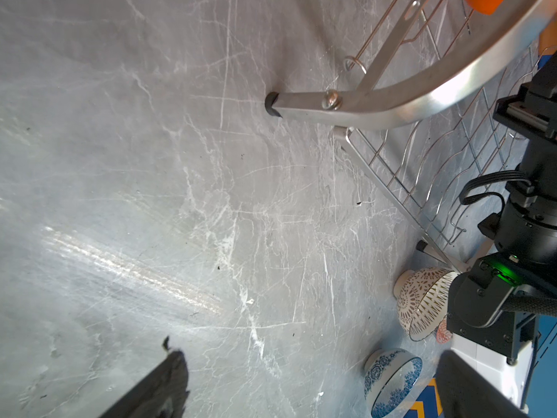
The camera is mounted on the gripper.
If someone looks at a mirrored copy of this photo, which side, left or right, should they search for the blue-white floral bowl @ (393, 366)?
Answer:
left
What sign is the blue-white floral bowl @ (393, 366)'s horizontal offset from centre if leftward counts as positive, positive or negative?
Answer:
negative
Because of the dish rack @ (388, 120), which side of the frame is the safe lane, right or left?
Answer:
left
